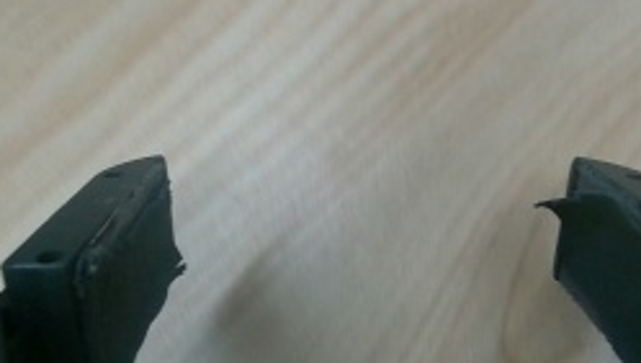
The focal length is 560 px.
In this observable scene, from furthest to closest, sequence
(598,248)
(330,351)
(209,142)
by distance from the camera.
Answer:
(209,142), (330,351), (598,248)

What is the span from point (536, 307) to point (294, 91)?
2.77 inches

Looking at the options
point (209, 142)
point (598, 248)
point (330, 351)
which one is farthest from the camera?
point (209, 142)

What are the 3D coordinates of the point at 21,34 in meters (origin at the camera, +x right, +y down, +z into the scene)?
(-0.081, -0.040, 0.153)

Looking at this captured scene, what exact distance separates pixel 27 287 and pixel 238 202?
59mm

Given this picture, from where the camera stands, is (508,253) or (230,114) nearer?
(508,253)

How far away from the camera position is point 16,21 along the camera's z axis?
15.5cm

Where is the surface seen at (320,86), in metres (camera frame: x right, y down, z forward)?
(0.000, -0.022, 0.131)

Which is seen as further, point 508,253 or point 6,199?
point 6,199

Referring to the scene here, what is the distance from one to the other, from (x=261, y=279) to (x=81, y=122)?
0.205 ft

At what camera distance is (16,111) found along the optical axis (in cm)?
14.3

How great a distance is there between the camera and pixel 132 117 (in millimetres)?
136

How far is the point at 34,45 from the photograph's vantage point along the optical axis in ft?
0.49

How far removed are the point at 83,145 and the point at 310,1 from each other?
6.6 centimetres

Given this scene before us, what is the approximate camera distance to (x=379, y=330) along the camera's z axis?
0.11 metres

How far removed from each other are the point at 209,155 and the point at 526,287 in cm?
7.4

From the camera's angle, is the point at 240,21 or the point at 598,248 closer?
the point at 598,248

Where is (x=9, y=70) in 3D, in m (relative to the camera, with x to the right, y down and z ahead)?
(-0.082, -0.029, 0.148)

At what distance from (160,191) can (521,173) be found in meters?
0.07

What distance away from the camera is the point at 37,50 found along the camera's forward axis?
14.9cm

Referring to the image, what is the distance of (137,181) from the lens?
0.09m

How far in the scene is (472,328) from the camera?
0.10 meters

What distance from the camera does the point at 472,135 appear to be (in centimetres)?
12.0
